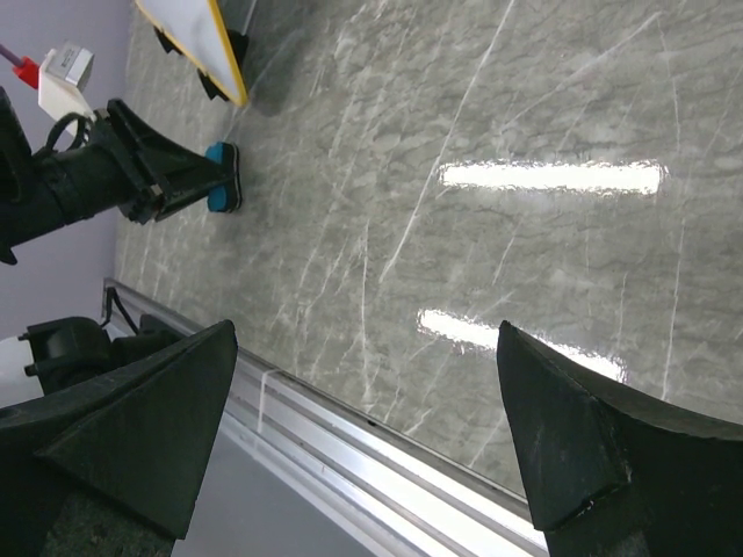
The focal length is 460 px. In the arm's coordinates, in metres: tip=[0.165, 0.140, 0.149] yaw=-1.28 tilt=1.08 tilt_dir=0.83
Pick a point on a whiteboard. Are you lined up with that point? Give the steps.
Whiteboard: at (192, 23)
Spot straight below the gripper: (557, 306)
Offset right in the picture: about -0.317 m
Offset up in the picture: about 0.249 m
Picture right, in the arm's axes = (cos(yaw), sin(yaw)) = (cos(-1.28), sin(-1.28)) = (0.287, -0.958)
Picture up, in the arm's axes = (-sin(yaw), cos(yaw)) = (0.958, 0.287)
Move = offset right * picture right + offset up * picture up = -0.317 * (0.287, -0.958) + 0.249 * (0.958, 0.287) = (0.148, 0.375) m
New position = tip + move = (0.165, 0.140) + (0.148, 0.375) = (0.313, 0.515) m
Distance to move = sqrt(0.148^2 + 0.375^2) = 0.403 m
Lined up (within 0.02 m)? 0.403 >= 0.02, so no
